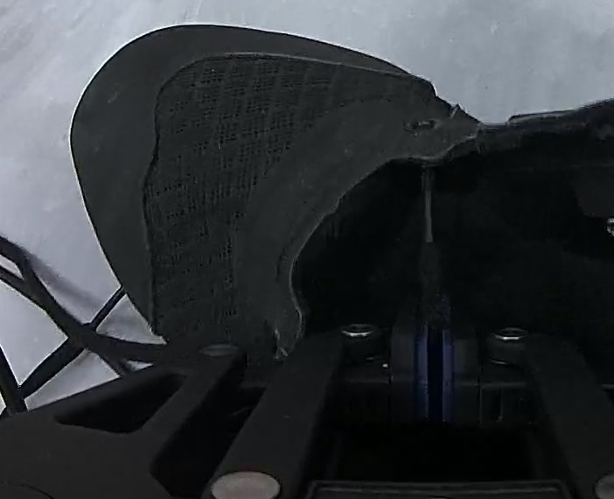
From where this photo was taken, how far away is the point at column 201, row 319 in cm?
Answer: 16.0
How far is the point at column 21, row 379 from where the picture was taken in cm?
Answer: 21.1
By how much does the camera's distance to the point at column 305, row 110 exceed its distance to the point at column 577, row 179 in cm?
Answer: 3.2
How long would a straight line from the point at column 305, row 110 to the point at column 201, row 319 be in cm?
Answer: 5.7
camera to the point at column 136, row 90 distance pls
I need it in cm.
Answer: 16.0
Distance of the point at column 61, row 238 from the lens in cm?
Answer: 22.1
